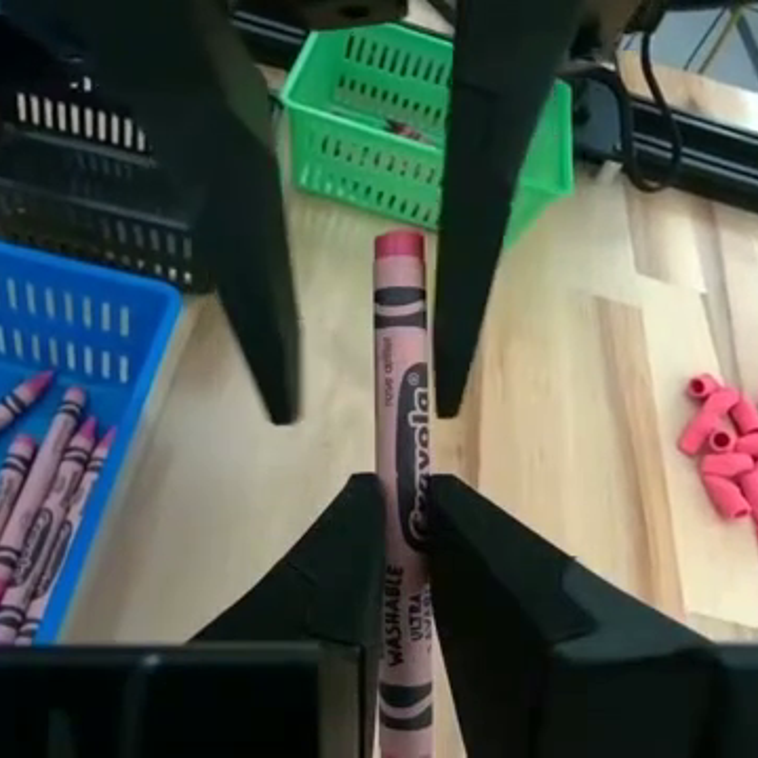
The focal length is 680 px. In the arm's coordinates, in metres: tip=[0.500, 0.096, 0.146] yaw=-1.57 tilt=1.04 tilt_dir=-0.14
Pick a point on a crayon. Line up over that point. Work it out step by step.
Crayon: at (403, 455)
Going straight down, the gripper lands at: (415, 499)
Error right in the image ≈ -0.005 m
Error up in the image ≈ 0.003 m
Image right, in the arm's axes = (cos(yaw), sin(yaw)) = (cos(-1.57), sin(-1.57)) = (0.001, -1.000)
Image up, in the arm's axes = (-sin(yaw), cos(yaw)) = (1.000, 0.001)
Move = error right · image right + error up · image up = -0.005 · (0.001, -1.000) + 0.003 · (1.000, 0.001) = (0.003, 0.005) m
Goal = tip + move = (0.500, 0.096) + (0.003, 0.005) = (0.503, 0.101) m
Distance to move = √(0.003² + 0.005²) = 0.006 m
Lined up before the move (within 0.02 m)? 0.006 < 0.02, so yes
